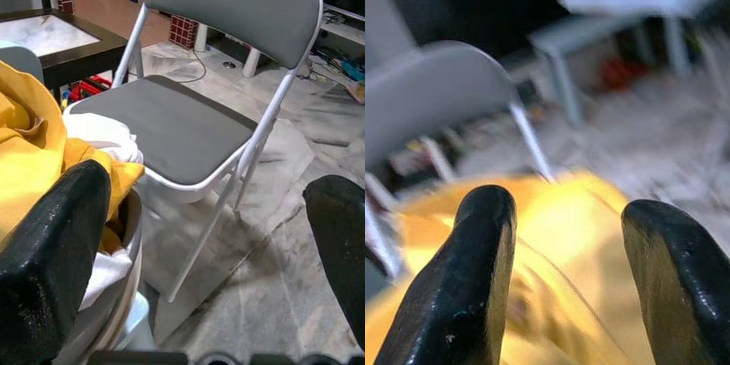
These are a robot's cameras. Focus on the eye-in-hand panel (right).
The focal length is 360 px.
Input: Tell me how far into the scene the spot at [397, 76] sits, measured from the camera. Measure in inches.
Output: About 33 inches
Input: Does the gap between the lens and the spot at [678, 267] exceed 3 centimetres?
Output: Yes
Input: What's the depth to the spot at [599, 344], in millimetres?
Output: About 121 millimetres
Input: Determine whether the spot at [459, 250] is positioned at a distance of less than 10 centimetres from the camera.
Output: Yes
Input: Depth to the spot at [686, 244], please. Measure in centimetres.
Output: About 7 centimetres
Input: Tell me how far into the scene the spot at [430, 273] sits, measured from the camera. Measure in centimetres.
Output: About 6 centimetres
